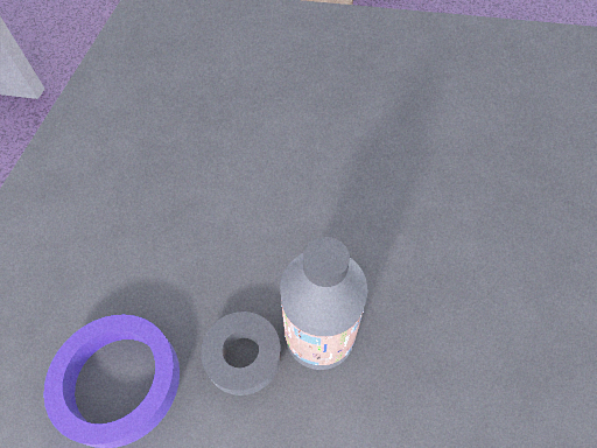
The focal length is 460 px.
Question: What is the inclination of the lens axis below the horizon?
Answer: Approx. 58°

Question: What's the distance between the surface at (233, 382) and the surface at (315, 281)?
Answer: Approx. 14.5 centimeters

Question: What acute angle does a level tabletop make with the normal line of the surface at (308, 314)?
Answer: Approx. 32°

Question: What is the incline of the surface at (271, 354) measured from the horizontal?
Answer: Approx. 0°

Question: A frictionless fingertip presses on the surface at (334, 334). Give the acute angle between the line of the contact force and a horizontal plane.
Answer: Approx. 1°

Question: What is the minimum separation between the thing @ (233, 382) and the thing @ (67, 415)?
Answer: Approx. 2.3 centimeters

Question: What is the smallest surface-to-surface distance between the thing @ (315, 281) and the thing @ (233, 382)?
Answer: Approx. 0.6 centimeters

